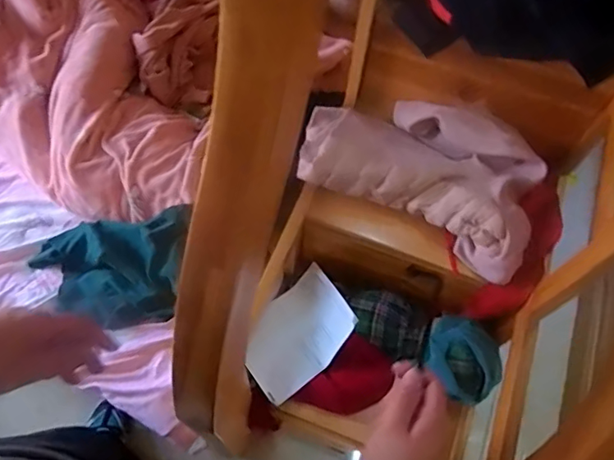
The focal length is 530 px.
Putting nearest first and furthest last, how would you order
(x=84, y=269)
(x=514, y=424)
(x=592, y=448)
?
(x=592, y=448) → (x=514, y=424) → (x=84, y=269)

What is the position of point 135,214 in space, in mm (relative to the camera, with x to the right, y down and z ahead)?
(-380, -34, 1165)

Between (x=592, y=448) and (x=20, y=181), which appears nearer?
(x=592, y=448)

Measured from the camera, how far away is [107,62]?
49.43 inches

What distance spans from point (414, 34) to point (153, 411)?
0.91 meters

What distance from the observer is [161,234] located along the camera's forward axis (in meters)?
1.13

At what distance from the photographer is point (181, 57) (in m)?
1.29

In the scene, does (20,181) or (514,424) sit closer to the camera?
(514,424)

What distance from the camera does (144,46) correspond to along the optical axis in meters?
1.26

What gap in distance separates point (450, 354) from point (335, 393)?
0.27 meters

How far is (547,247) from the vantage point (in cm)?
105.0

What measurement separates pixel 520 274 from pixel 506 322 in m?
0.10

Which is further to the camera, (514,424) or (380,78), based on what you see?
(380,78)

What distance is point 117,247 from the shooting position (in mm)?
1164

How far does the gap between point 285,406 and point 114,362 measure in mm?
383

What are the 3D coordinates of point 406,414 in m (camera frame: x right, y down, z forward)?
(0.090, 0.166, 0.473)

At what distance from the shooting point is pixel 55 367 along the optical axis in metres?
0.46

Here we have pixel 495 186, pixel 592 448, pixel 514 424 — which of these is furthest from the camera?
pixel 495 186

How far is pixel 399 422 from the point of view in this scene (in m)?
0.47

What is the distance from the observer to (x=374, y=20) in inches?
39.77

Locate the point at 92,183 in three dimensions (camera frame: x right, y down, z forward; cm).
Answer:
(-47.3, -10.2, 115.6)

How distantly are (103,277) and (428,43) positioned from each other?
0.84m

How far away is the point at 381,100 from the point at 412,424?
2.690 feet
